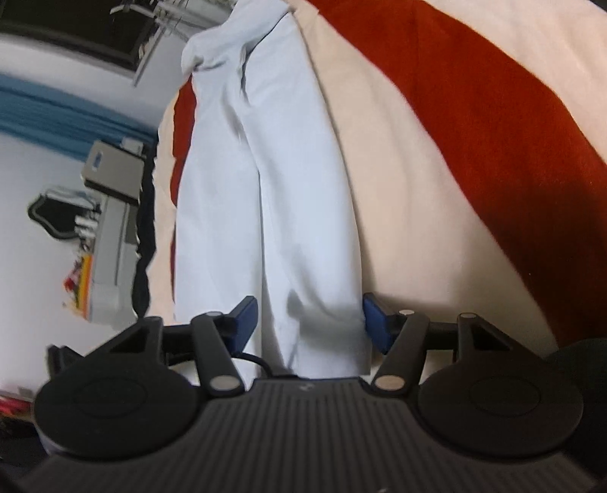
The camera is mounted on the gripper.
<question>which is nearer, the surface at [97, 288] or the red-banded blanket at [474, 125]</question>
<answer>the red-banded blanket at [474, 125]</answer>
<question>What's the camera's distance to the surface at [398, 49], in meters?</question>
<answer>0.173 meters</answer>
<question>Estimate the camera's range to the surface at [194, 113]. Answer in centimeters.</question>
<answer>47.7 centimeters</answer>
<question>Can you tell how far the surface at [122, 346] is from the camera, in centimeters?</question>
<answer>6.4 centimeters</answer>
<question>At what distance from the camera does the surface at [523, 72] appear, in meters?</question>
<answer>0.108 meters</answer>
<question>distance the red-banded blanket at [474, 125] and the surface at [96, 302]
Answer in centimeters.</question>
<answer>143.6 centimeters</answer>
